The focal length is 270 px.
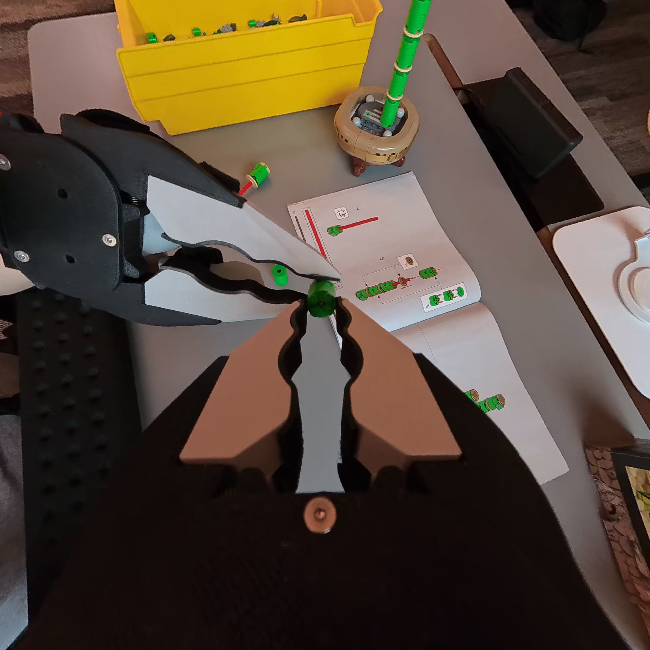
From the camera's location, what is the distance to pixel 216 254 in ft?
0.58

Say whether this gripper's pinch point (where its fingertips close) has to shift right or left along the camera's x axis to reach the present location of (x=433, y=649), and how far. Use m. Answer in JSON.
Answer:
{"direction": "right", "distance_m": 0.016}

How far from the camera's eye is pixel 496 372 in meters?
0.30

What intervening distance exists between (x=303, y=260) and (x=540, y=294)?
1.072 ft

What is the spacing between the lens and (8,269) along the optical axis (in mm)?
257

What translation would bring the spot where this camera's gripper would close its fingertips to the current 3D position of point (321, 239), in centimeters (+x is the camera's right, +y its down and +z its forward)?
(-0.3, -9.1, 18.1)

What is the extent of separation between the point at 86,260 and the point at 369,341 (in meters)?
0.14

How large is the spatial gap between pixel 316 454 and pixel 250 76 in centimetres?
43.1

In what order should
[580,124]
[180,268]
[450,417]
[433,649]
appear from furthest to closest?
[580,124], [180,268], [450,417], [433,649]

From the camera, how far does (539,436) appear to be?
11.22 inches

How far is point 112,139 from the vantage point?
111 mm

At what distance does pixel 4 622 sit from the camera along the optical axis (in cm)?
25.8

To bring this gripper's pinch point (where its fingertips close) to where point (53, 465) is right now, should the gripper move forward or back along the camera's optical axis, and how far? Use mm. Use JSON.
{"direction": "forward", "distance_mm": 86}

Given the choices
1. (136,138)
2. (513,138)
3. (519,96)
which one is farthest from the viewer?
(513,138)

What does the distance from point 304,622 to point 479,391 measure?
1.010ft

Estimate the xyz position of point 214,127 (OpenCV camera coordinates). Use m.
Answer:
(-0.151, -0.269, 0.372)

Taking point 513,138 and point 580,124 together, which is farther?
point 580,124

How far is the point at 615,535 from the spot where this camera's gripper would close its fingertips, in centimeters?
36.2

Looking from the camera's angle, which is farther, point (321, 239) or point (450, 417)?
point (321, 239)

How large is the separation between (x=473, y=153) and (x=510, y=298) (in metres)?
0.22

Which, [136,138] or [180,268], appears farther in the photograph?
[180,268]

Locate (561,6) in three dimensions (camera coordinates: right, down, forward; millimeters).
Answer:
(1256, -1689, 1448)

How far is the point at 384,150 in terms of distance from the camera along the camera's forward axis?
313mm

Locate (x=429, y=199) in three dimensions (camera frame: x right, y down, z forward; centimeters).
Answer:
(13.6, -16.4, 35.7)

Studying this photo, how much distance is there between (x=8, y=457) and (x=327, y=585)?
1.280 feet

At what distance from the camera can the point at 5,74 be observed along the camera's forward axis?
126.0 centimetres

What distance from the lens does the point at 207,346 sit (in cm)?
29.4
